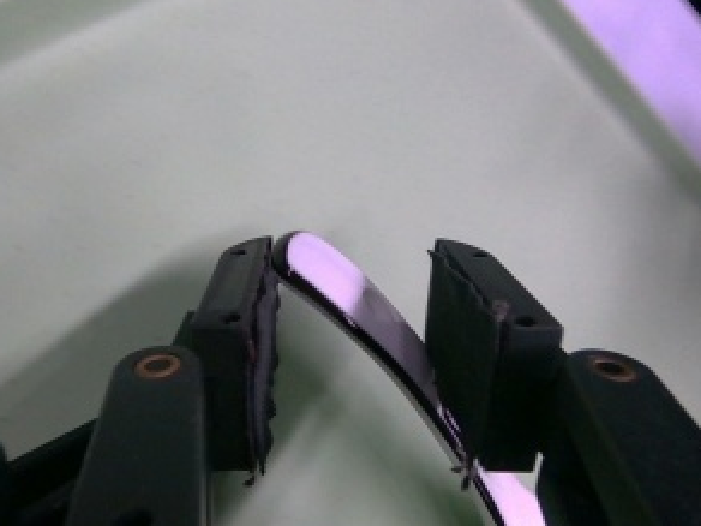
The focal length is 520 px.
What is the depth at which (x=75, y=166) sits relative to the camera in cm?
10.1

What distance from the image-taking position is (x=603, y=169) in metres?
0.225

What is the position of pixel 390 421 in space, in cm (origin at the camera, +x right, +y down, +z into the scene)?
(0.9, 3.7, 12.1)

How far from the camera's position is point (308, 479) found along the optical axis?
0.344 ft

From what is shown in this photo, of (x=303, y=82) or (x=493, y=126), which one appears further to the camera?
(x=493, y=126)

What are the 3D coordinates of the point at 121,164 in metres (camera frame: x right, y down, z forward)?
(-0.049, -0.021, 0.107)

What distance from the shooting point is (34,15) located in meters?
0.100

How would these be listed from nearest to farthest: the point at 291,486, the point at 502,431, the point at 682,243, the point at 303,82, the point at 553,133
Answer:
1. the point at 502,431
2. the point at 291,486
3. the point at 303,82
4. the point at 553,133
5. the point at 682,243

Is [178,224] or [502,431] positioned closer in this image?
[502,431]

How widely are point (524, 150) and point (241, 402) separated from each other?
16.0 centimetres

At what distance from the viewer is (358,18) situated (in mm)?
171

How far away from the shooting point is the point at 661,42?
325 mm

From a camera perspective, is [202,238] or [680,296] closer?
[202,238]

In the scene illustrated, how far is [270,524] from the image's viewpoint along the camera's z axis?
3.83 inches

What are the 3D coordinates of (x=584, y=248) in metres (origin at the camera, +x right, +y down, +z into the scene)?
(0.084, -0.005, 0.195)

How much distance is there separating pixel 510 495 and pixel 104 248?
0.292ft

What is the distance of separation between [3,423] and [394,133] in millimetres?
125

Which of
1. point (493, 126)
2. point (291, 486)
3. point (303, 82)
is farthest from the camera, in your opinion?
point (493, 126)

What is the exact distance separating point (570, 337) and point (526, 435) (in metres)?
0.103

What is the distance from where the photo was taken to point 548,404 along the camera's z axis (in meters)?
0.076

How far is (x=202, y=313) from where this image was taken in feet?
0.233

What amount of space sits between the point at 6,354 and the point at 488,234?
13.4 cm

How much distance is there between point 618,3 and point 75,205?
32.4 cm
